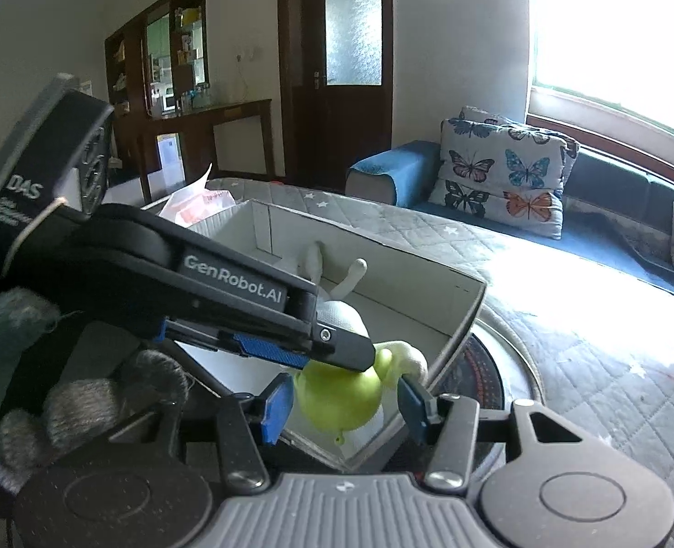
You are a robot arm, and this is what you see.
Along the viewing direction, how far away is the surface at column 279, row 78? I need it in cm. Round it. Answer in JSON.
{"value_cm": 210}

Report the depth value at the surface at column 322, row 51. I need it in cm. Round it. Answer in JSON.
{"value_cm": 213}

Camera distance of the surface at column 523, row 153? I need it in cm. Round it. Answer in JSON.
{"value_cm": 126}

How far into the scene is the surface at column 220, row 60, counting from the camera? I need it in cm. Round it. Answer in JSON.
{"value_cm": 223}

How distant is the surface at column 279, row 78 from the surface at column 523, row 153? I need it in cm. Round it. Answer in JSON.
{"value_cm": 171}

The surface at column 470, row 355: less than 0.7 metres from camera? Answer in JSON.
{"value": true}

